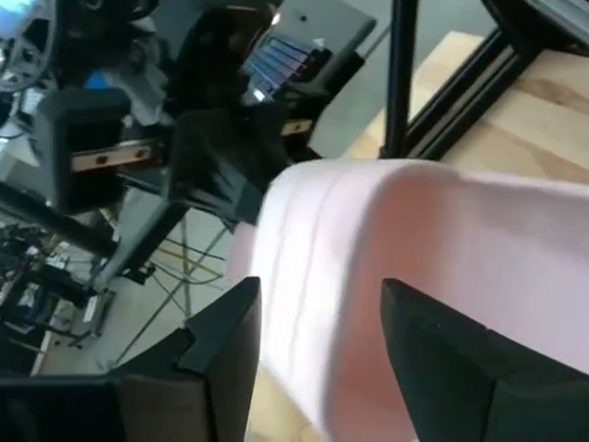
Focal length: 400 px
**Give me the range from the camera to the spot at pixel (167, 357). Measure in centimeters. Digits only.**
6.2

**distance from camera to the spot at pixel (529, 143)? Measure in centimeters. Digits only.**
40.8

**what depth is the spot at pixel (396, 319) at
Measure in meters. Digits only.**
0.092

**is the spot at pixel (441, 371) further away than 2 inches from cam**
Yes

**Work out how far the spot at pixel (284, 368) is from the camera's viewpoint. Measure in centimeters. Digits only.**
14.0

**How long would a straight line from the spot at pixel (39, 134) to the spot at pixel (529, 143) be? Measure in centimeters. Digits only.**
42.5

